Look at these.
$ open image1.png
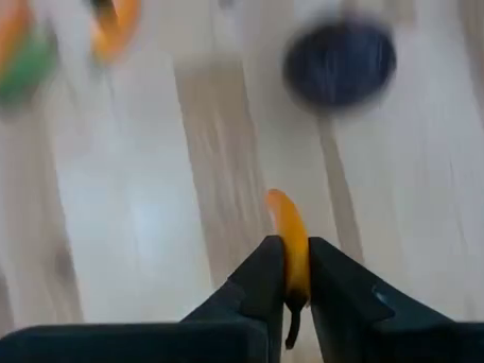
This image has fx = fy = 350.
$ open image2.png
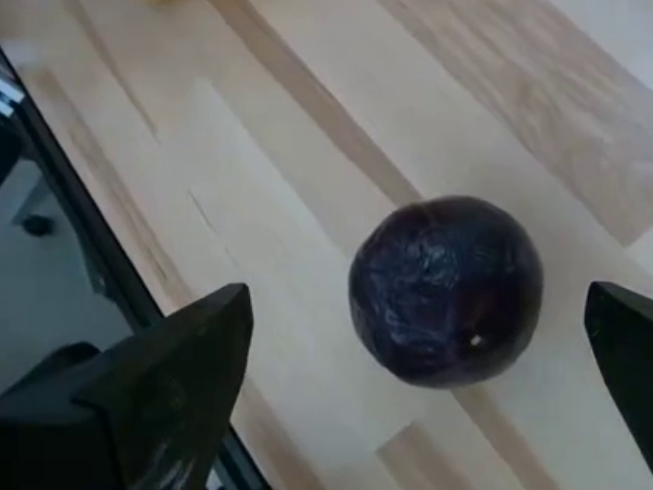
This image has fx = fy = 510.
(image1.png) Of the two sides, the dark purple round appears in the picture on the right.
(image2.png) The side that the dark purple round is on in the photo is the right.
